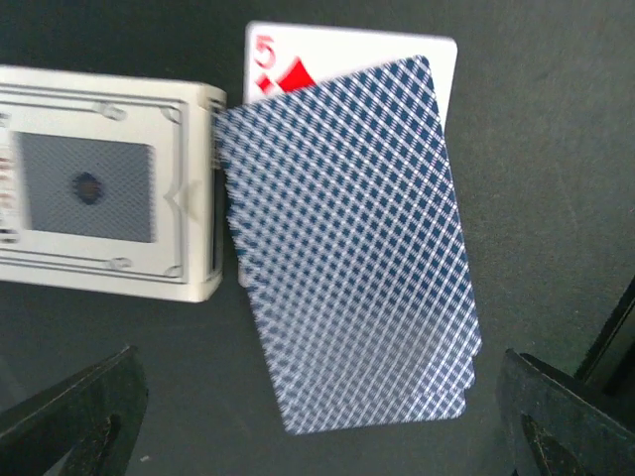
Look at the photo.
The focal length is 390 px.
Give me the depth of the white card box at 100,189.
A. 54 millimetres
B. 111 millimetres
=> B.
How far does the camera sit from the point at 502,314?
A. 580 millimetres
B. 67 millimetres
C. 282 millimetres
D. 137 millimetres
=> D.
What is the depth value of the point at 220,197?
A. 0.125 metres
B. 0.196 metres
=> A.
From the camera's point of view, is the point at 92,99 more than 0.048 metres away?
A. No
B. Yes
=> B.
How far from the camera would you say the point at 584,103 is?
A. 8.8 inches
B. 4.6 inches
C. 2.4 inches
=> B.
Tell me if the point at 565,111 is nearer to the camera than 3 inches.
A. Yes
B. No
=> B.
